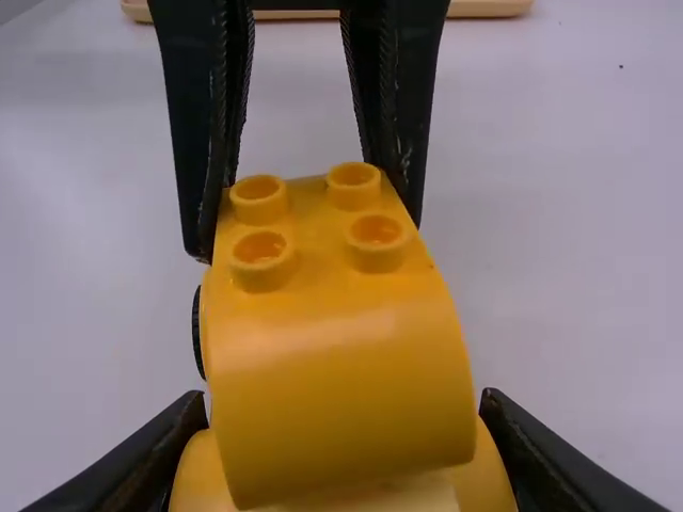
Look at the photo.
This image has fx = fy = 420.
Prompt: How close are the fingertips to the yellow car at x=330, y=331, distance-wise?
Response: 4.6 cm

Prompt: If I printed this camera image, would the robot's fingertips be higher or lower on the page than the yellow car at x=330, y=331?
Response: lower

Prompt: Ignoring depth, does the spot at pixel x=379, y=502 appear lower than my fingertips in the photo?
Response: yes

